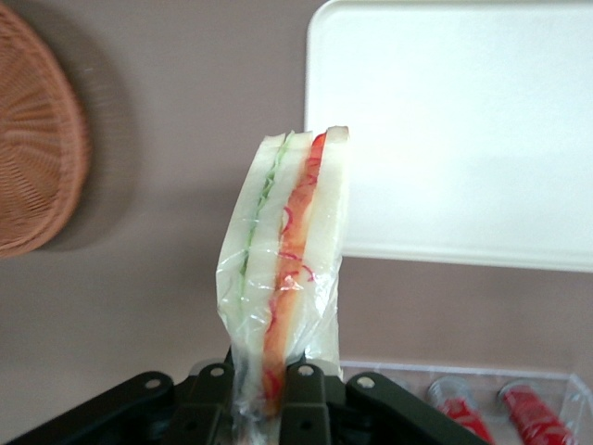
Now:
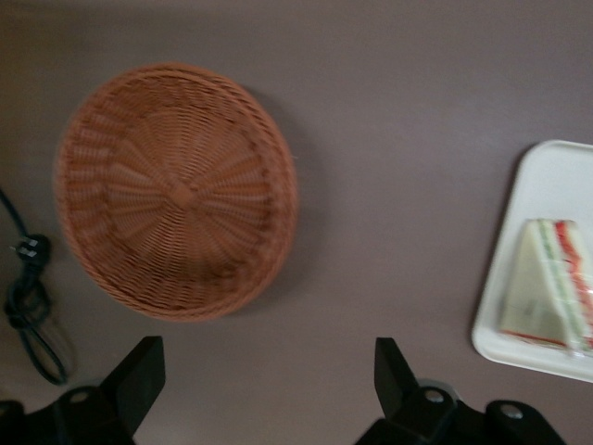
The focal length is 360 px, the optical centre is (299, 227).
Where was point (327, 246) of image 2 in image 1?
[147, 159]
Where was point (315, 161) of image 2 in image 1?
[112, 70]
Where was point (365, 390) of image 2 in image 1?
hidden
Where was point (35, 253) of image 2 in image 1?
out of view
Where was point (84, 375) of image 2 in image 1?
out of view
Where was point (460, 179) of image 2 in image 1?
[259, 62]
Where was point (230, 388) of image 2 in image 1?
[100, 320]
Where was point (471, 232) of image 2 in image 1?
[283, 119]
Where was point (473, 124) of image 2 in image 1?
out of view
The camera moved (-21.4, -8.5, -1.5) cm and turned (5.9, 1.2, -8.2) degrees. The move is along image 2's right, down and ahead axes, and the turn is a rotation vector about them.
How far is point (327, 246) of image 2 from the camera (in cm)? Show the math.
In image 1: (147, 159)
Lens distortion: small
Without the rotation = (147, 159) rotated by (-5.9, -1.2, 8.2) degrees = (149, 175)
Parallax in x = 149 - 327 = -178 px
Pixels from centre = 149 - 299 = -150 px
Depth = (focal length * move right - pixels from centre * move ahead) / parallax = (360 * (-21.4) - (-150) * (-1.5)) / (-178) = (-7704 - 225) / (-178) = -7929 / (-178) = 44.5 cm
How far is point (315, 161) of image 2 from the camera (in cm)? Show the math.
In image 1: (112, 70)
Lens distortion: small
Without the rotation = (112, 70) rotated by (-5.9, -1.2, 8.2) degrees = (131, 87)
Parallax in x = 131 - 315 = -184 px
Pixels from centre = 131 - 299 = -168 px
Depth = (focal length * move right - pixels from centre * move ahead) / parallax = (360 * (-21.4) - (-168) * (-1.5)) / (-184) = (-7704 - 252) / (-184) = -7956 / (-184) = 43.2 cm
